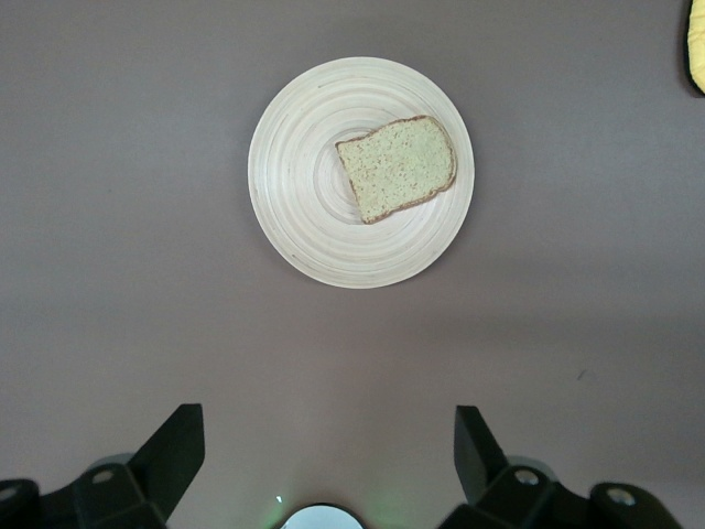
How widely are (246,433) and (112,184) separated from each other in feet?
1.41

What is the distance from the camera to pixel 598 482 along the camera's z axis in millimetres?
666

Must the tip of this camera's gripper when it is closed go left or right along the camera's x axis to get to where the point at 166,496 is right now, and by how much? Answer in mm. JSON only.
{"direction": "left", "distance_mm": 45}

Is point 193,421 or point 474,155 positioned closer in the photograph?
point 193,421

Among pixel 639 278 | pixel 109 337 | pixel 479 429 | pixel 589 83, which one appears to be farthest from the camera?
pixel 109 337

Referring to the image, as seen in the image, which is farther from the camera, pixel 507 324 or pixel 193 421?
pixel 507 324

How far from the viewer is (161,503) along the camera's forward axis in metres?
0.12

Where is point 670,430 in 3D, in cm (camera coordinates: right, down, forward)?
(47.9, 24.5, 64.6)

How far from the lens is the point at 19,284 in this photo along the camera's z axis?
65.3 cm

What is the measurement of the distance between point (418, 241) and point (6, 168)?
610mm

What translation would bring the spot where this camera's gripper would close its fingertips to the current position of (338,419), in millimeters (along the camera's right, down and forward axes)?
(-17, 173, 504)

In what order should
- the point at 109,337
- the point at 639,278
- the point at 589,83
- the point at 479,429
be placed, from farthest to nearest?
1. the point at 109,337
2. the point at 639,278
3. the point at 589,83
4. the point at 479,429

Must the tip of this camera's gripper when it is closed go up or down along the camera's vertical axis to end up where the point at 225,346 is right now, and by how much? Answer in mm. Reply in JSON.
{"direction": "down", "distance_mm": 57}

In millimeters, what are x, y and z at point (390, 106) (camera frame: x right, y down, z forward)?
(46, -216, 563)

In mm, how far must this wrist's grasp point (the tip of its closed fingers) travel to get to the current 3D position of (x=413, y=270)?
435

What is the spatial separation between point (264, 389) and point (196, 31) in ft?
1.73

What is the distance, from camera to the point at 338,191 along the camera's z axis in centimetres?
59.9

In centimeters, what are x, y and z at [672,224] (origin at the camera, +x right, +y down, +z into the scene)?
(44.3, -6.3, 59.2)

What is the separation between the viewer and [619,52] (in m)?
0.56

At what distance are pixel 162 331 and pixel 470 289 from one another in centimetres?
47.2

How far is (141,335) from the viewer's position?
65.8cm

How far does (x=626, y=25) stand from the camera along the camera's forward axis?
555 mm

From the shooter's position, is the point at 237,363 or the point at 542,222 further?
the point at 237,363

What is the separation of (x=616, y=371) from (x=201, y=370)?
0.63m

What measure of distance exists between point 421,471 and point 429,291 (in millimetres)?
293

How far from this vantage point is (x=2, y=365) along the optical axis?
677 mm

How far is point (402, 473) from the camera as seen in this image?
0.68m
